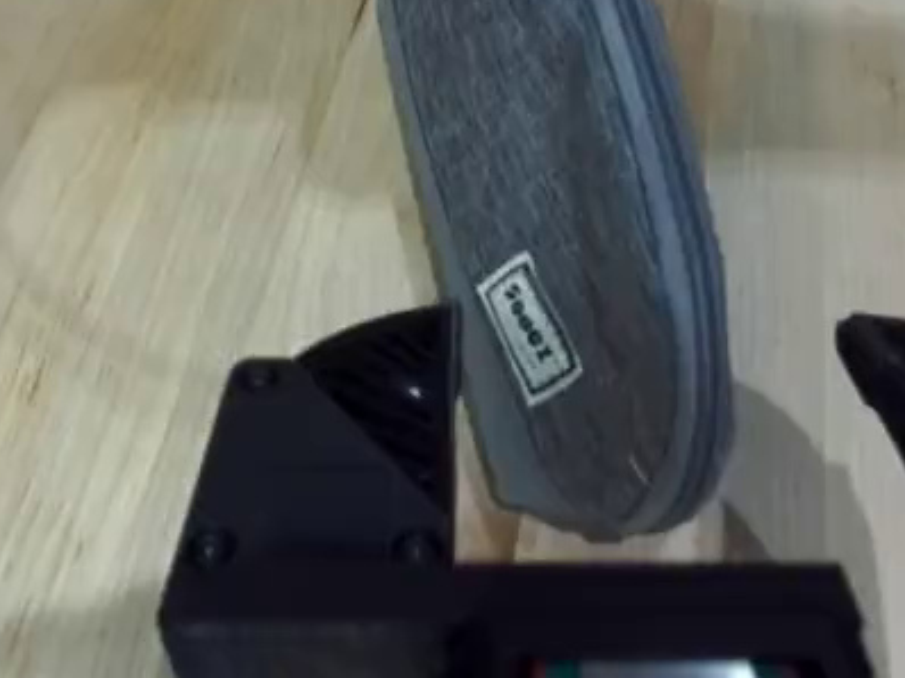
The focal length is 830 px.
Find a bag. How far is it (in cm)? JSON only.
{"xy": [542, 112], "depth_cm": 21.7}
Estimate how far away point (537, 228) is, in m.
0.22
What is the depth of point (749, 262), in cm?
29.0
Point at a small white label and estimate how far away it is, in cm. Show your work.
Location: (515, 301)
Endpoints: (500, 268), (557, 392)
Size in the image = √((557 − 500)² + (392 − 268)²) = 136 px
Actual size ≈ 3.8 cm
Distance from the camera = focal length × actual size ÷ size in the image = 830 × 3.8 ÷ 136 = 23.2 cm
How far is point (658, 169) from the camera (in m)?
0.19
